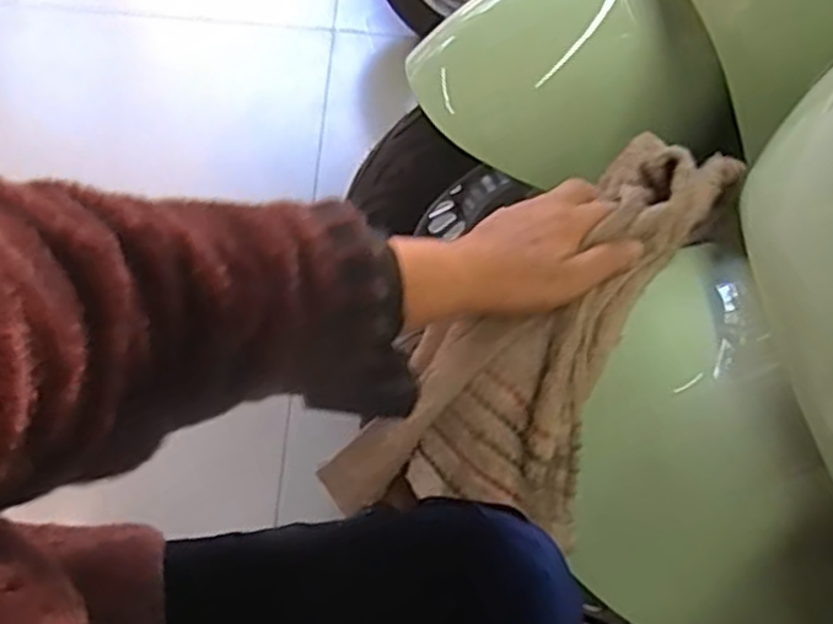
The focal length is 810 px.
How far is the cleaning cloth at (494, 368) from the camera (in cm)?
53.5
